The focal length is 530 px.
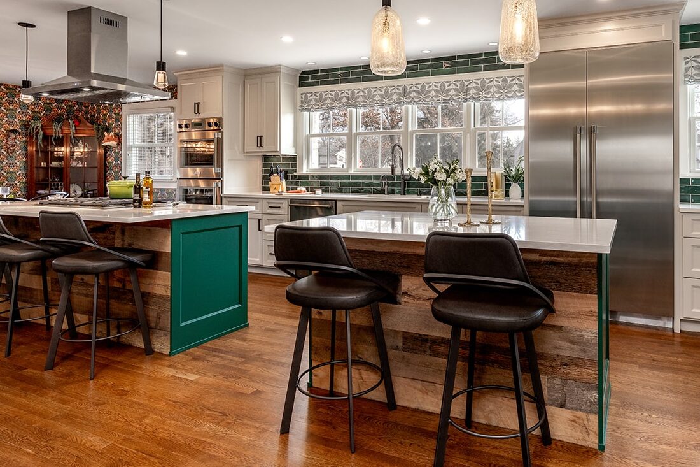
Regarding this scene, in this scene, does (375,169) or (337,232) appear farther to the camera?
(375,169)

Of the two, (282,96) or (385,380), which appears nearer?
(385,380)

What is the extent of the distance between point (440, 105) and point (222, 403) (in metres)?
4.29

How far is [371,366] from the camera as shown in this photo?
97.2 inches

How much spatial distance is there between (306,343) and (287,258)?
1545mm

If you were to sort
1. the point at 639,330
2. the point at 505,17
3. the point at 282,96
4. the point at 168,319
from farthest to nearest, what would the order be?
the point at 282,96 > the point at 639,330 > the point at 168,319 > the point at 505,17

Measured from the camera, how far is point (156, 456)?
2084 millimetres

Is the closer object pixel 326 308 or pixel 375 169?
pixel 326 308

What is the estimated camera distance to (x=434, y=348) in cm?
246

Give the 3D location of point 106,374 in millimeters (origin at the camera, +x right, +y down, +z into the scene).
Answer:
(-1372, 796, 2963)

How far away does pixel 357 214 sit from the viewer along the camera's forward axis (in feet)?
10.7

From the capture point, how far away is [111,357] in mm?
3273

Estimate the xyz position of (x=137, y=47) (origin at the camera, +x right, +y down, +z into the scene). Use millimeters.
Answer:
(-2211, -1930, 5461)

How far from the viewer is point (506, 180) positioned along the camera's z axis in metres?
5.41

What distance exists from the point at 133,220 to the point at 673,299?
385 cm

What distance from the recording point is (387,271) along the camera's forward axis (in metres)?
2.56

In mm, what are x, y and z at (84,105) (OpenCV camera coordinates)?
(-4240, -2041, 8391)

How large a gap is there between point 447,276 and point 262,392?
1.34 meters

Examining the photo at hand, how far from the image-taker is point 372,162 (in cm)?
629

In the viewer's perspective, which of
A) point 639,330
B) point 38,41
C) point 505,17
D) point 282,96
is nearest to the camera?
point 505,17

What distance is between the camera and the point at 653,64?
3.99 meters

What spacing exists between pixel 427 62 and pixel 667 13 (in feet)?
7.84

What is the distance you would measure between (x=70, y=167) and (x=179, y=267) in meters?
5.91
